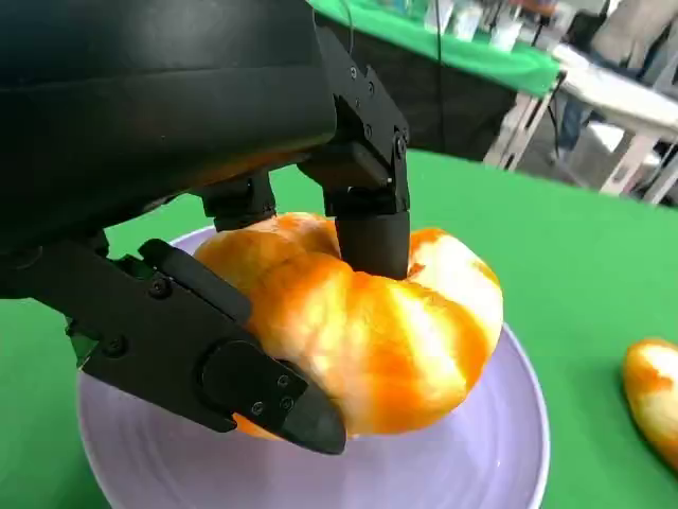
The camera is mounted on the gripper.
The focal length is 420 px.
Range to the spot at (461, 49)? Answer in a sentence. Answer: The spot at (461, 49) sits about 835 millimetres away.
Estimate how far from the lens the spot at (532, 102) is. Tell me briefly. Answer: Maybe 895 millimetres.
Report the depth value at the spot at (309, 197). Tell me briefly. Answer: About 344 millimetres.
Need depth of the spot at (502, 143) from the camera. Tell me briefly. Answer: About 949 millimetres.
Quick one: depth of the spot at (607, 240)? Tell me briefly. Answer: Approximately 416 millimetres.
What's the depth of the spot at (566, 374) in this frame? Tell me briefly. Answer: Looks like 246 millimetres.
